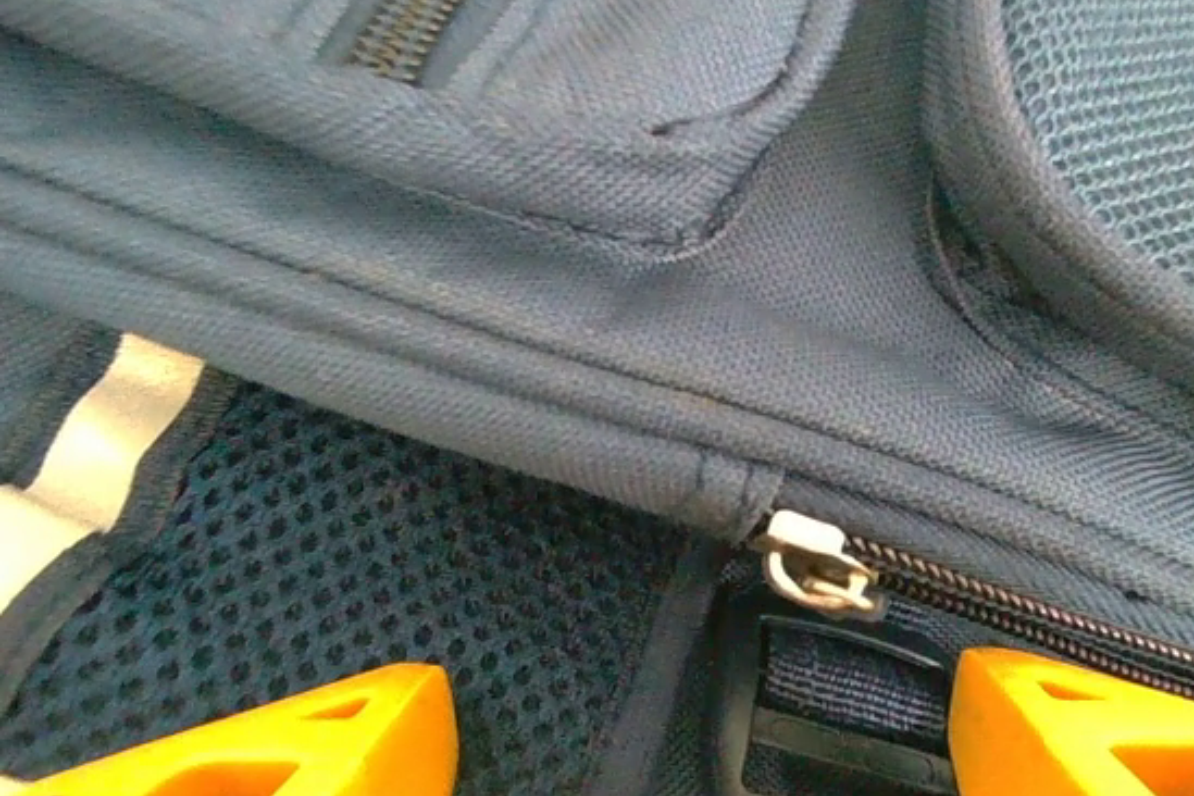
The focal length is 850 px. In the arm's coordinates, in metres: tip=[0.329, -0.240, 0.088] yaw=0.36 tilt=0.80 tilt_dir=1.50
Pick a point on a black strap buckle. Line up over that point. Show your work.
Black strap buckle: pixel (838, 790)
Spot straight below the gripper: (664, 684)
Gap right in the picture ≈ 0.017 m
Gap up in the picture ≈ -0.011 m
Picture right, in the arm's axes = (cos(yaw), sin(yaw)) = (cos(0.36), sin(0.36)) = (0.936, 0.352)
Picture up, in the arm's axes = (-sin(yaw), cos(yaw)) = (-0.352, 0.936)
Move = gap right * picture right + gap up * picture up = 0.017 * (0.936, 0.352) + (-0.011) * (-0.352, 0.936) = (0.020, -0.004) m
Target = tip + move = (0.329, -0.240) + (0.020, -0.004) = (0.349, -0.244) m
Length of the move = sqrt(0.020^2 + (-0.004)^2) = 0.02040 m
Already lined up (within 0.02 m)? 0.02040 >= 0.02, so no
